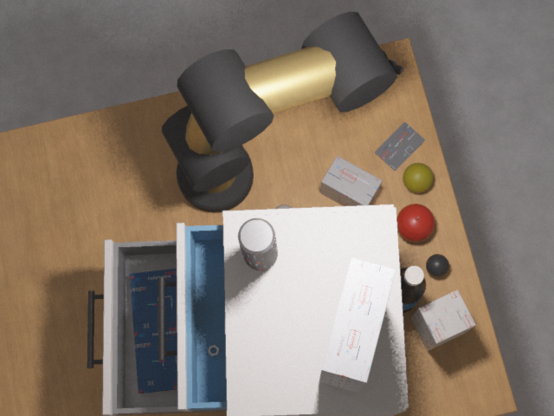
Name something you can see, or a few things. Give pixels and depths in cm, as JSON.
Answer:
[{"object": "box", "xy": [442, 320], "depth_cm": 163.1}]

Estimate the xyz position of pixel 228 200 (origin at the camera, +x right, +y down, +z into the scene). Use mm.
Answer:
(-89, -14, 1792)

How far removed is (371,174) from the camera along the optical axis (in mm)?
1832

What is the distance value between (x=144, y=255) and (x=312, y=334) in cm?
38.8

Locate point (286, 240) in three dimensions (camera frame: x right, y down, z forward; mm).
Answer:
(14, 50, 1485)

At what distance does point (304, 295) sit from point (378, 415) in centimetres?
28.5

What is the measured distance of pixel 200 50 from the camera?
258.4 cm

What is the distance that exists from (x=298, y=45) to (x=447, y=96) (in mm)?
419

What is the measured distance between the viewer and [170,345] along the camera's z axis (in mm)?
1634

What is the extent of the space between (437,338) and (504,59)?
116.1 cm

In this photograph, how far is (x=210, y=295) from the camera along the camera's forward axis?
156.8 centimetres

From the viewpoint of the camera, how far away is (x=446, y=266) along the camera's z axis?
1748 mm

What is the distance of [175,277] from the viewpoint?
1.661m

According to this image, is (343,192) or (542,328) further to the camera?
(542,328)

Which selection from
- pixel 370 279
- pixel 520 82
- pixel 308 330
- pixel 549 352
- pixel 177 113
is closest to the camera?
pixel 370 279

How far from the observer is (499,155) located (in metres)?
2.490

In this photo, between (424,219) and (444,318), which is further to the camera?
(424,219)

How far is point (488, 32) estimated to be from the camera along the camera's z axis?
2573 millimetres
